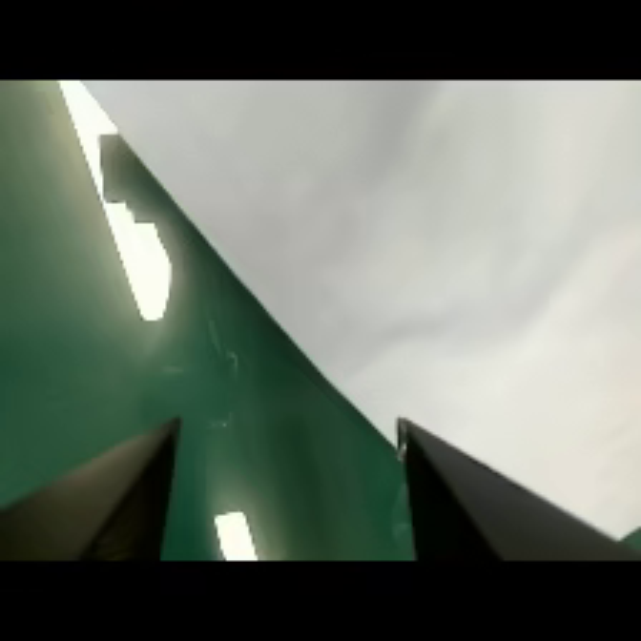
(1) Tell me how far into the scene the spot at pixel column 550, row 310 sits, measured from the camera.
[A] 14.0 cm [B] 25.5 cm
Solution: B
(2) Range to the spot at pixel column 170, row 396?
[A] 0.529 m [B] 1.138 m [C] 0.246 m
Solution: C
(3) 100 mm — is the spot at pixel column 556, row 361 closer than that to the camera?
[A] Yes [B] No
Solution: B
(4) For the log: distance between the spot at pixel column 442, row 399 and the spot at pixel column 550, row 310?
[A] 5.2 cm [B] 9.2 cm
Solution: A
